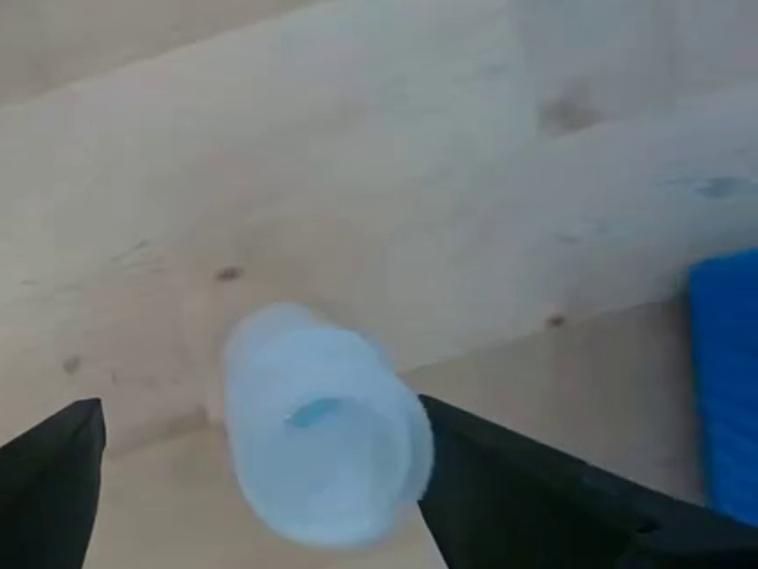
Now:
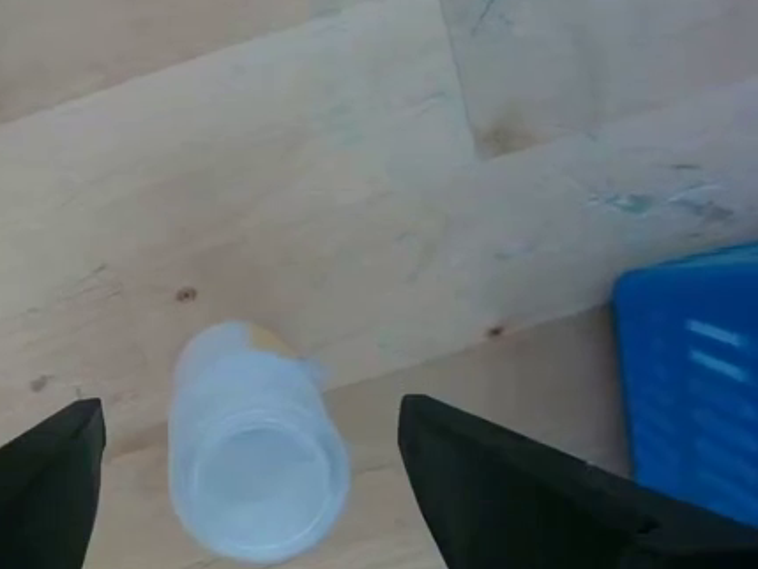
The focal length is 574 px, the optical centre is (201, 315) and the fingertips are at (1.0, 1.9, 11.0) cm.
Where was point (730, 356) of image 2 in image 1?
out of view
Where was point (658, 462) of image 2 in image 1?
[741, 465]
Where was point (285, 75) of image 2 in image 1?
[337, 46]
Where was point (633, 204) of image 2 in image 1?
[712, 187]
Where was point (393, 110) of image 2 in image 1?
[452, 84]
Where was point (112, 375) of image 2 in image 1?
[150, 357]
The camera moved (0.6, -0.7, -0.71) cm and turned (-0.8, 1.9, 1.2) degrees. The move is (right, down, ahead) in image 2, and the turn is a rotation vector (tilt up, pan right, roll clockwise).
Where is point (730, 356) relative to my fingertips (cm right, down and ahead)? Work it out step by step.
Same point in image 1: out of view, so can't triangulate
Depth ≈ 11.4 cm
Right of the camera ≈ 10.7 cm
Down from the camera ≈ 0.8 cm
From the fingertips = (right, down, depth) − fingertips = (10.7, 0.8, 11.4) − (1.0, 1.9, 11.0) = (9.7, -1.1, 0.4) cm
Between the fingers? no
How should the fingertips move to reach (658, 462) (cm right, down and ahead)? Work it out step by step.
Same point in image 1: (741, 465)
Lens distortion: small
With the camera's turn undone = (741, 465) rotated by (0.8, -1.9, -1.2) degrees = (707, 441)
Disparity in x = 707 − 658 = 49 px
Pixels from centre = 707 − 201 = 506 px
Depth = (focal length × move right − pixels from centre × move ahead) ÷ disparity = (574 × 0.6 − 506 × (-0.71)) ÷ 49 = (344.4 − (-359.26)) ÷ 49 = 703.66 ÷ 49 = 14.4 cm
Right of the camera = (x − centre x) × depth ÷ focal length = (658 − 201) × 14.4 ÷ 574 = 11.5 cm
Down from the camera = (y − centre y) × depth ÷ focal length = (462 − 315) × 14.4 ÷ 574 = 3.7 cm
From the fingertips = (right, down, depth) − fingertips = (11.5, 3.7, 14.4) − (1.0, 1.9, 11.0) = (10.5, 1.8, 3.4) cm
Between the fingers? no
